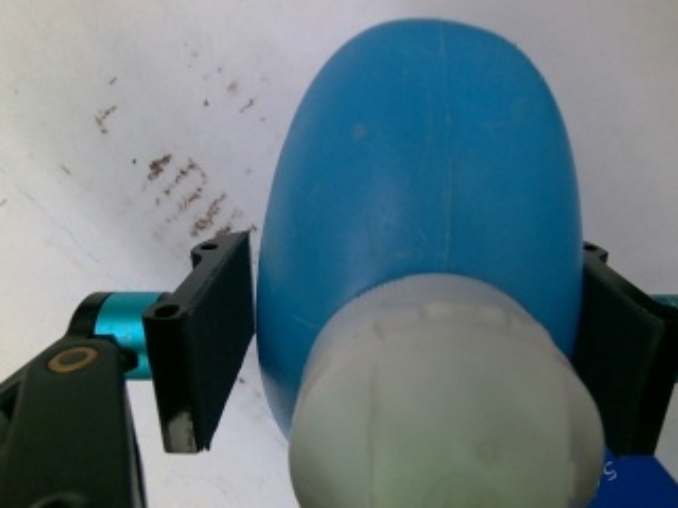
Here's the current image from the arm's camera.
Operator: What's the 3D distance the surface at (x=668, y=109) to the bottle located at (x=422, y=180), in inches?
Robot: ~8.0 in
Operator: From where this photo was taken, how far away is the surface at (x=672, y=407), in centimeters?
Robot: 25.6 cm, roughly.
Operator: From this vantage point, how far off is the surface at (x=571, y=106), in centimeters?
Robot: The depth is 21.3 cm.
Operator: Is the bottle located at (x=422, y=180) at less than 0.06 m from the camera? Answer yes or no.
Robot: no
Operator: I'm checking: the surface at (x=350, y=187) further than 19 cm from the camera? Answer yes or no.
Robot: no
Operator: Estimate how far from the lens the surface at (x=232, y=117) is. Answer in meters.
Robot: Its depth is about 0.223 m.
